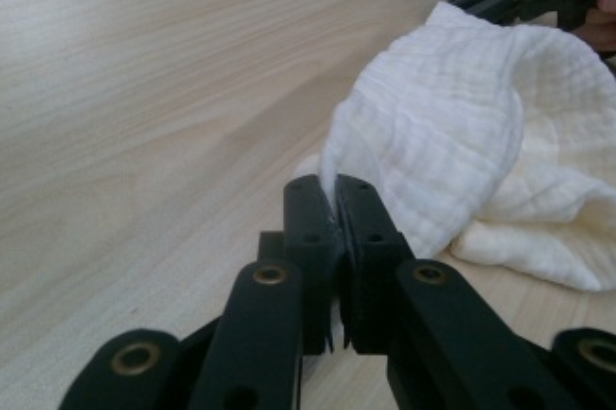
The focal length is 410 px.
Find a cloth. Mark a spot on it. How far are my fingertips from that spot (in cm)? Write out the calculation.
Where the fingertips would meet: pixel (324, 206), depth ≈ 11.2 cm
Cloth: pixel (492, 135), depth ≈ 15.7 cm
Forward = object depth - fingertip depth = 15.7 - 11.2 = 4.5 cm
Right of the fingertips ≈ 6.9 cm
Down from the fingertips ≈ -2.5 cm
Straight-line distance = √(forward² + right² + down²) = √(4.5² + 6.9² + (-2.5)²) = 8.6 cm
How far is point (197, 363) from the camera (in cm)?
6.3
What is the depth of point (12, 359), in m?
0.116
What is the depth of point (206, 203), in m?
0.160
